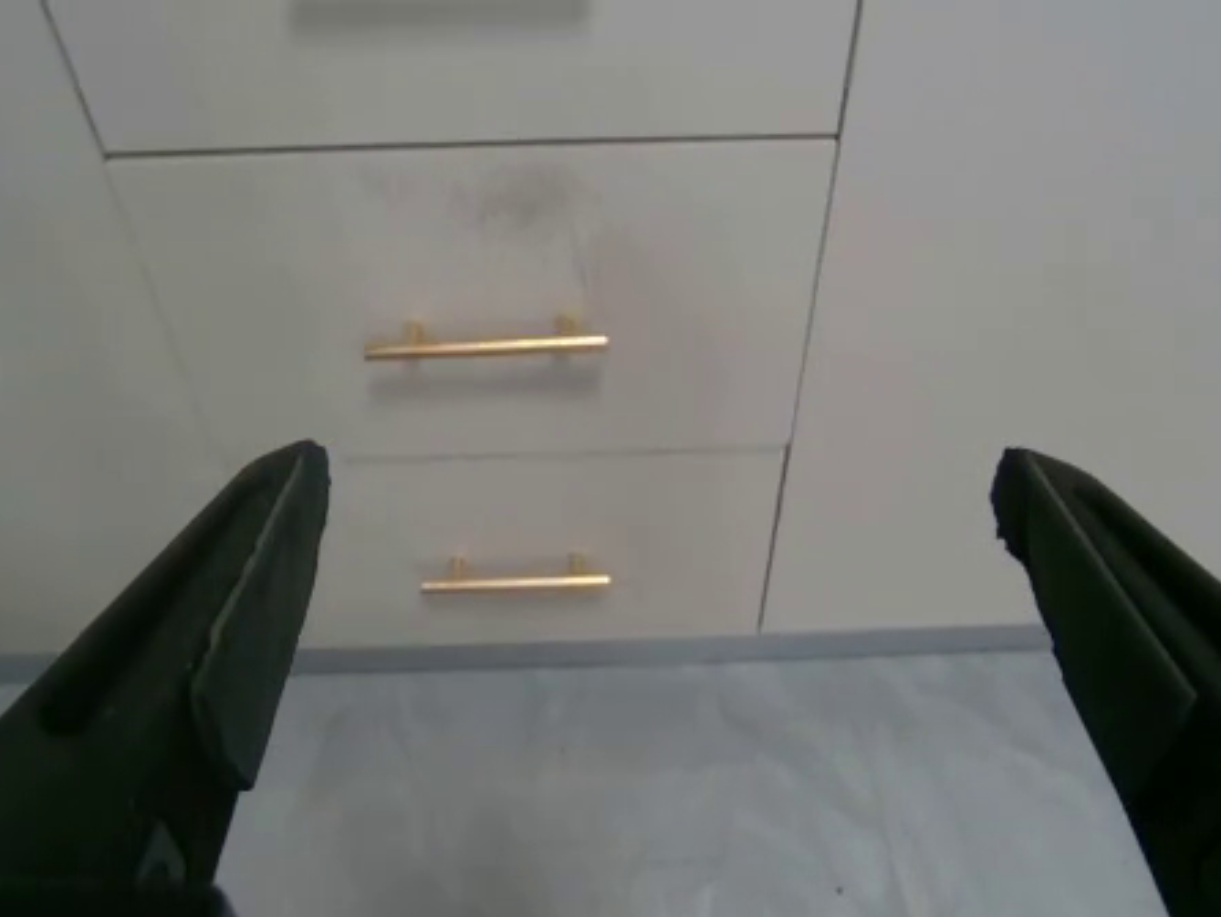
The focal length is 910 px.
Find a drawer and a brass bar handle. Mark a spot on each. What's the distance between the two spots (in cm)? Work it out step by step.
Drawer: at (236, 72), depth ≈ 44.8 cm
Brass bar handle: at (570, 340), depth ≈ 54.9 cm
Offset in the image plane ≈ 20.0 cm
Depth offset = 54.9 - 44.8 = 10.1 cm
Straight-line distance = √(offset in the image plane² + depth offset²) = √(20.0² + 10.1²) = 22.4 cm
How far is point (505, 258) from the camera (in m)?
0.521
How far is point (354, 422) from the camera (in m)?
0.610
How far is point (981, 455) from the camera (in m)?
0.633
